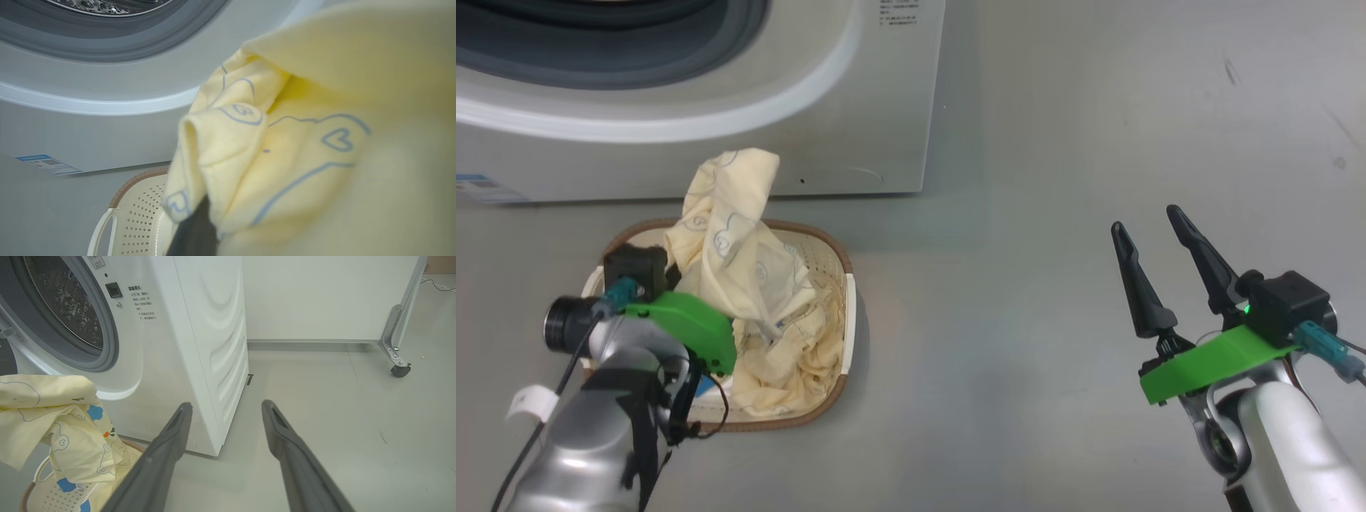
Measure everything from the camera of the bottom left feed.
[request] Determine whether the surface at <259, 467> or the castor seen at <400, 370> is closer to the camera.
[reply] The surface at <259, 467>
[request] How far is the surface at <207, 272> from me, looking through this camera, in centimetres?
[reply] 33.5 cm
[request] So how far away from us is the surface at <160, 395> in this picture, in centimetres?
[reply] 38.3 cm
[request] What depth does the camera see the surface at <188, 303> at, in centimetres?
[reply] 29.4 cm
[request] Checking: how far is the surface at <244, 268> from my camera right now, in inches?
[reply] 29.8 in
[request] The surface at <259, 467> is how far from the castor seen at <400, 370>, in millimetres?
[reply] 706 mm
